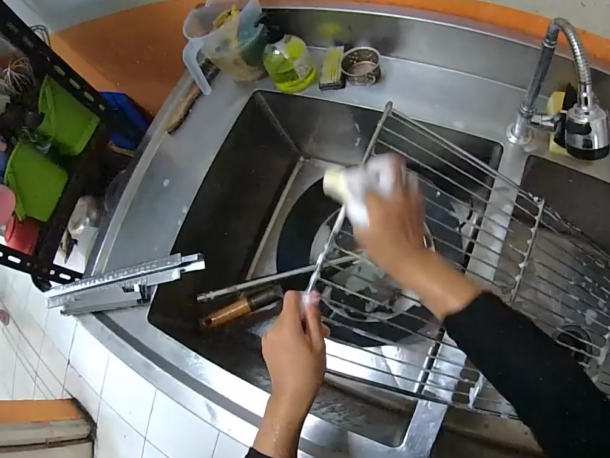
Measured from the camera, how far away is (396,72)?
25.47 inches

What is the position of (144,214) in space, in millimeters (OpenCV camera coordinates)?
(-346, -35, 740)

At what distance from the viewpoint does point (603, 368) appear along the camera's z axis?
0.49 m

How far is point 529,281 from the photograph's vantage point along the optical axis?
46.3 centimetres

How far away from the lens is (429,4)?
507 mm

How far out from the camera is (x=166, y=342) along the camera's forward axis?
2.006 feet

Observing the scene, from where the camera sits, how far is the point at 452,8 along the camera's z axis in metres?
0.49

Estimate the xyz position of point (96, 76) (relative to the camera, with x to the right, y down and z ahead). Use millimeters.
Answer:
(-970, -672, 1377)

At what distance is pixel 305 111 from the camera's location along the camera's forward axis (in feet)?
2.89

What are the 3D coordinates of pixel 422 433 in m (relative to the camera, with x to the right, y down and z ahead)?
(0.150, 0.283, 0.438)

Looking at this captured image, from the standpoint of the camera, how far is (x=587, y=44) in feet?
1.31

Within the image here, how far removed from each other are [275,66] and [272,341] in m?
0.51

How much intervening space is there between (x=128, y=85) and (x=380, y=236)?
4.921 feet

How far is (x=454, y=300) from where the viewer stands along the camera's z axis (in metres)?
0.36
